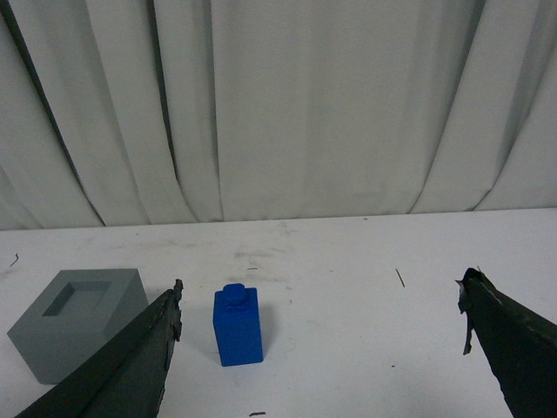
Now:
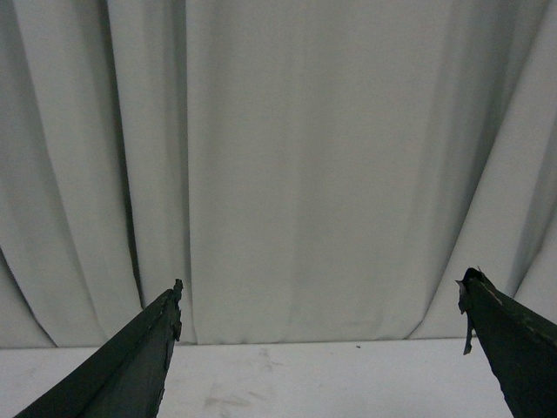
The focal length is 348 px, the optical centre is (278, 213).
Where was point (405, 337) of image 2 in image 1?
[408, 211]
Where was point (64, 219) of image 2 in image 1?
[108, 96]
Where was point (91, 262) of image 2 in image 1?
[133, 135]
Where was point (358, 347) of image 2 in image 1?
[365, 219]
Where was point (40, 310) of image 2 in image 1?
[90, 187]
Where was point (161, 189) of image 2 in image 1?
[190, 60]
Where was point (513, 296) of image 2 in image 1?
[503, 167]
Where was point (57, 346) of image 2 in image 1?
[105, 224]
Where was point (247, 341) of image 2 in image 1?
[267, 217]
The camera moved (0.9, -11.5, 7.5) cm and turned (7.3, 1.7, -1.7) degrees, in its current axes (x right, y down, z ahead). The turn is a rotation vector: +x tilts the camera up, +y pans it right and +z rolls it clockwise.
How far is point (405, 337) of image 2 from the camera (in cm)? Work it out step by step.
Match in image 1: (408, 211)
Lens distortion: small
With the camera's turn undone = (408, 211) rotated by (-7.3, -1.7, 1.7) degrees = (397, 259)
Disparity in y = 259 - 337 = -78 px
Pixels from centre = 259 - 213 = 46 px
Depth = (focal length · move down - pixels from centre · move ahead) / disparity = (348 · (-11.5) - 46 · 7.5) / (-78) = (-4002 - 345) / (-78) = -4347 / (-78) = 55.7 cm
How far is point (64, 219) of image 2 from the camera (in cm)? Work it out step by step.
Match in image 1: (108, 96)
Lens distortion: small
With the camera's turn undone = (108, 96) rotated by (-7.3, -1.7, 1.7) degrees = (104, 137)
Disparity in y = 137 - 219 = -82 px
Pixels from centre = 137 - 213 = -76 px
Depth = (focal length · move down - pixels from centre · move ahead) / disparity = (348 · (-11.5) - (-76) · 7.5) / (-82) = (-4002 - (-570)) / (-82) = -3432 / (-82) = 41.9 cm
